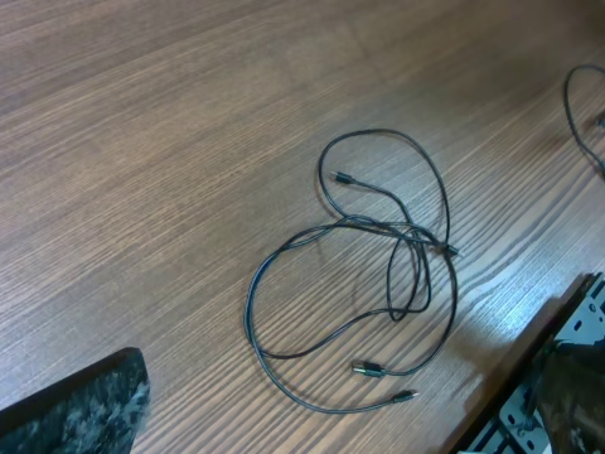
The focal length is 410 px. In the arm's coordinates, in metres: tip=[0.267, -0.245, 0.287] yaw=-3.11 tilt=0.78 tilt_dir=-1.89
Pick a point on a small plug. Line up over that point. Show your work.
Small plug: pixel (366, 367)
Going straight down, the gripper lands at: (240, 344)
Error right in the image ≈ 0.123 m
Error up in the image ≈ -0.022 m
Image right, in the arm's axes = (cos(yaw), sin(yaw)) = (cos(-3.11), sin(-3.11)) = (-1.000, -0.032)
Image up, in the arm's axes = (-sin(yaw), cos(yaw)) = (0.032, -1.000)
Move = error right × image right + error up × image up = 0.123 × (-1.000, -0.032) + (-0.022) × (0.032, -1.000) = (-0.124, 0.018) m
Target = tip + move = (0.267, -0.245) + (-0.124, 0.018) = (0.143, -0.227) m
Length of the move = √((-0.124)² + 0.018²) = 0.125 m
Lined up before the move (within 0.02 m)? 0.125 ≥ 0.02, so no
